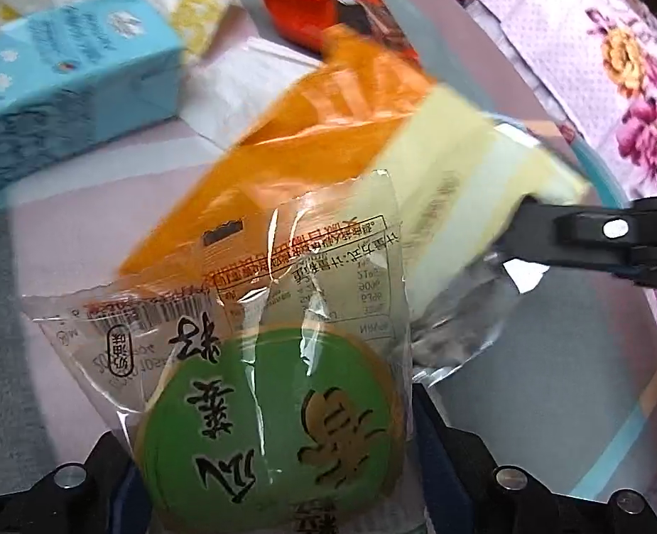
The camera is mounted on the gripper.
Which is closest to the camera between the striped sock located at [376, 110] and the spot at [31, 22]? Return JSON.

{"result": null}

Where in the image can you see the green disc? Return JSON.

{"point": [273, 434]}

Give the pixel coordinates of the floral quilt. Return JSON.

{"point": [621, 58]}

